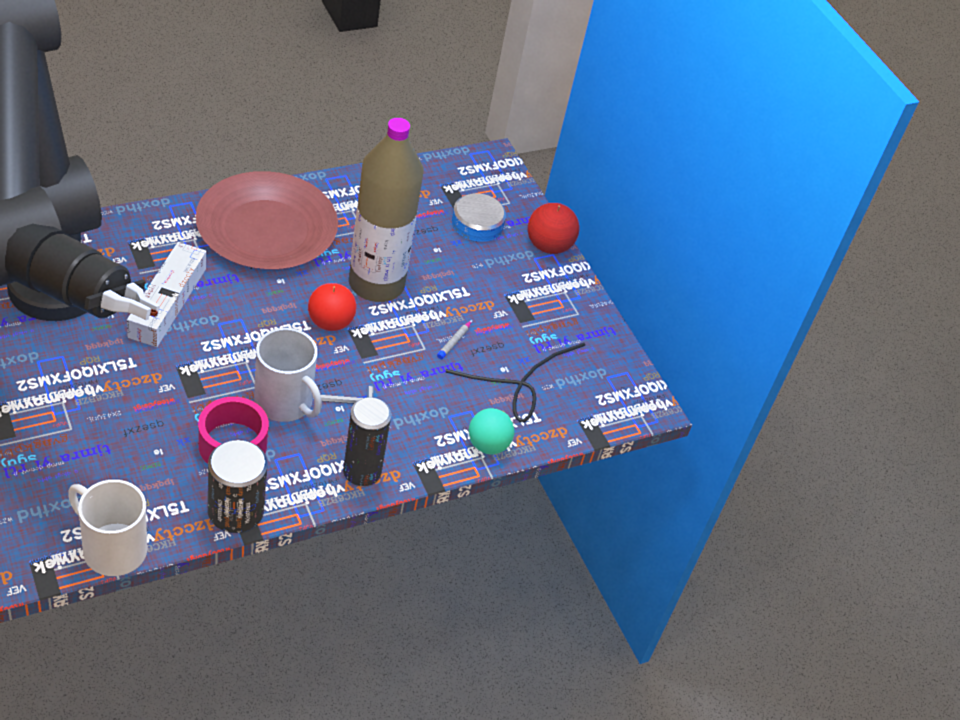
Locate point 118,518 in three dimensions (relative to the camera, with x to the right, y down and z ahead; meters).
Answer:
(-0.464, 0.203, 1.820)

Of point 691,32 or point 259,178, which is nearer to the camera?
point 691,32

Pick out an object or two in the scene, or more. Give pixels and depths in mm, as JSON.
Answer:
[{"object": "plate", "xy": [266, 220], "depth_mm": 2236}, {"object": "hex key", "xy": [347, 399], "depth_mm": 2017}]

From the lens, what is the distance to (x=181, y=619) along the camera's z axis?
8.576 feet

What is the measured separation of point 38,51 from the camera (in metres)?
1.85

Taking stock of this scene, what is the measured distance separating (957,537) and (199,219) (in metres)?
1.78

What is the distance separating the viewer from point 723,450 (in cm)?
225.3

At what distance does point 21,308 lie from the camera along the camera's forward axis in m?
2.03

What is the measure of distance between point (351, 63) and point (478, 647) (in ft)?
5.79

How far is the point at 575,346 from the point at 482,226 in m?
0.26

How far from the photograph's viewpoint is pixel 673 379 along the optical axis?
235.0 centimetres

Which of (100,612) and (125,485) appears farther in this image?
(100,612)

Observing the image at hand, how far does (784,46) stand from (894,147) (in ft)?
0.76

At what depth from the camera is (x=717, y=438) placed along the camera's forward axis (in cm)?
226.2

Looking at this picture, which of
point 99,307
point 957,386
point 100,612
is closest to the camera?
point 99,307

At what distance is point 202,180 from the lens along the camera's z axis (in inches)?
133.58

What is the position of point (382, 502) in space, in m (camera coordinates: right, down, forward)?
(-0.132, 0.193, 1.919)

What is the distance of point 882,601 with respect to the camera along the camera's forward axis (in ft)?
9.46
